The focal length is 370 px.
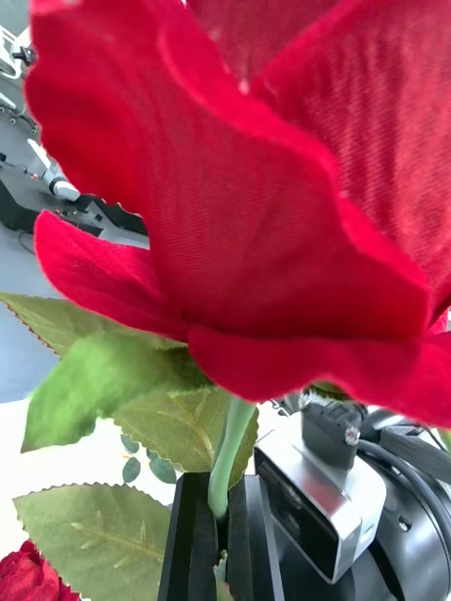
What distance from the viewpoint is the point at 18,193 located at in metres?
2.34

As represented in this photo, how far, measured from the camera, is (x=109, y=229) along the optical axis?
3.44 meters

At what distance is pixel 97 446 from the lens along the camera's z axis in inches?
21.88

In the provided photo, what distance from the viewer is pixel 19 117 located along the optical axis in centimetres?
412.2

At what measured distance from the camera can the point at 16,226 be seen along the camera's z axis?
235.1 cm

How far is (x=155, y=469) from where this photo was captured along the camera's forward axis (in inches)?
23.26

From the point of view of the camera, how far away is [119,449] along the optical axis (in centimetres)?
58.0

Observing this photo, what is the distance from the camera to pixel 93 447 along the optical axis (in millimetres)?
551

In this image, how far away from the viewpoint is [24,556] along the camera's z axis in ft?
1.11
